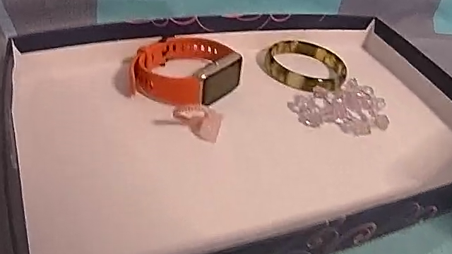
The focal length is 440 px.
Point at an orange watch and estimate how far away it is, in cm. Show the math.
Pixel: (217, 79)
Edge pixels: (130, 71), (241, 71)
Size in the image = 241 − 130 = 111 px
Physical size ≈ 6.8 cm
Depth = focal length × physical size ÷ size in the image = 440 × 6.8 ÷ 111 = 27.0 cm
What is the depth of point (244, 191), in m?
0.214
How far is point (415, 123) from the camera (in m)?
0.287
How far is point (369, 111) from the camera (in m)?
0.283
